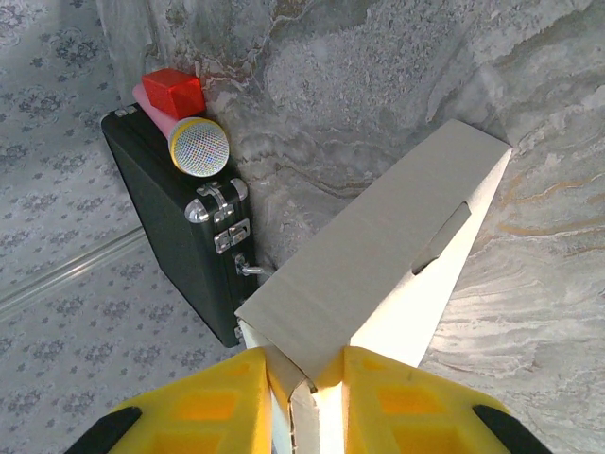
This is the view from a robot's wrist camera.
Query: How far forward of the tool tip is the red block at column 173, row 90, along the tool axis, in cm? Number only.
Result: 26.7
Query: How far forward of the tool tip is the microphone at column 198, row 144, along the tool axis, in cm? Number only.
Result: 24.5
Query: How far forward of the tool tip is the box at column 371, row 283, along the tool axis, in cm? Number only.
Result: 1.7
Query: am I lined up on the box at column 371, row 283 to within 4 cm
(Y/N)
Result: Y
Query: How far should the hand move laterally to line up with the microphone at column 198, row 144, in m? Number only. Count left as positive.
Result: +0.089
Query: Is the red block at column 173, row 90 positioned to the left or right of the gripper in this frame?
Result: left
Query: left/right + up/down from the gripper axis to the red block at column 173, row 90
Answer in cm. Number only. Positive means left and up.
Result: (+11.2, +4.4)
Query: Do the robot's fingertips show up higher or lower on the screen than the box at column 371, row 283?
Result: lower
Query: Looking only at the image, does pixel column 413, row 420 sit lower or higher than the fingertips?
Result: lower
